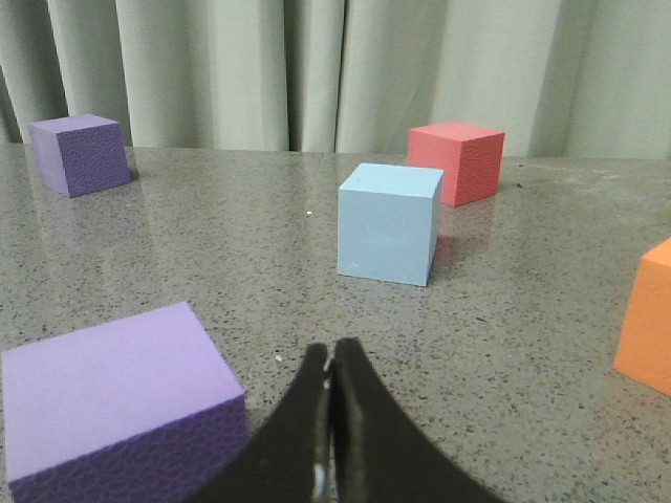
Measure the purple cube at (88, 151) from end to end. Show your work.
Actual span ≈ 8.0 cm
Edges: (38, 163), (123, 143)
Span in pixels = √((123 − 38)² + (163 − 143)²) = 87 px
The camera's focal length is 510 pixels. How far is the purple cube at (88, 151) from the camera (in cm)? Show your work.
Depth = focal length × actual span / span in pixels = 510 × 8.0 / 87 = 46.9 cm
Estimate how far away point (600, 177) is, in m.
0.540
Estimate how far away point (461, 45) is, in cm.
58.1
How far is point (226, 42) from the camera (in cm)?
59.0
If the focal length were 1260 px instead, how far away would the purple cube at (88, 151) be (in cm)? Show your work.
Depth = focal length × actual span / span in pixels = 1260 × 8.0 / 87 = 115.9 cm
